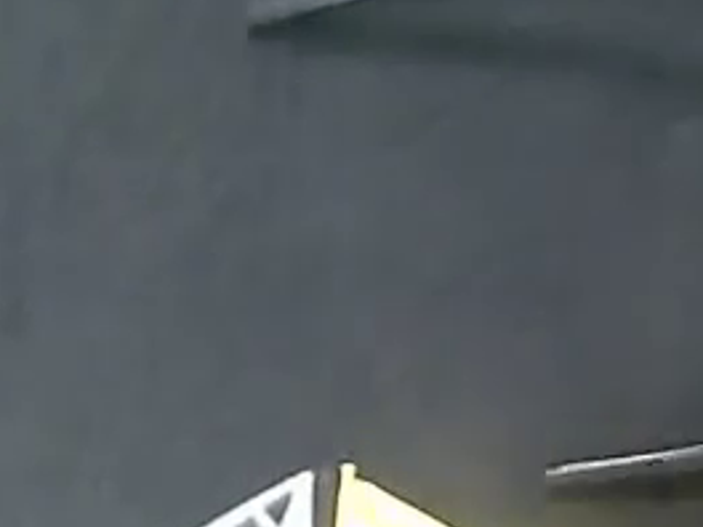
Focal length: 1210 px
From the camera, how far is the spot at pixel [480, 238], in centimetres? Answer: 20.1
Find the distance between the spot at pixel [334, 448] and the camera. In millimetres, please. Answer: 192
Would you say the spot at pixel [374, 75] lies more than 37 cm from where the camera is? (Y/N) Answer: N
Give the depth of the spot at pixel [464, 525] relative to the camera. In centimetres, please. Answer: 18.8
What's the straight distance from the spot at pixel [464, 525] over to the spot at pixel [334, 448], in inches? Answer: 0.9
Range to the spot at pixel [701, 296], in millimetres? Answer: 197
